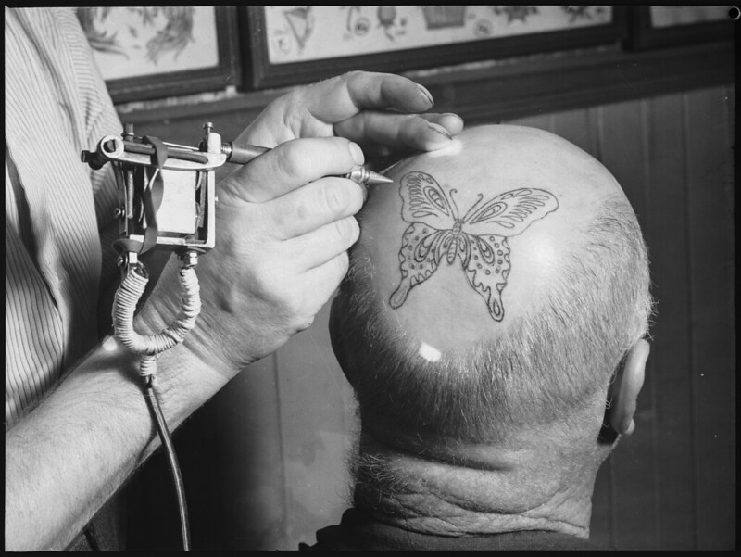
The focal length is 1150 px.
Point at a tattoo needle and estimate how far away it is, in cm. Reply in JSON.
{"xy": [257, 150], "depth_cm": 56.1}
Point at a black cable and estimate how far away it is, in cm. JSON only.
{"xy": [171, 459], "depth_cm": 57.0}
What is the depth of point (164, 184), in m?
0.511
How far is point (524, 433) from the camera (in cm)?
60.7
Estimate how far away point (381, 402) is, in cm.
62.5
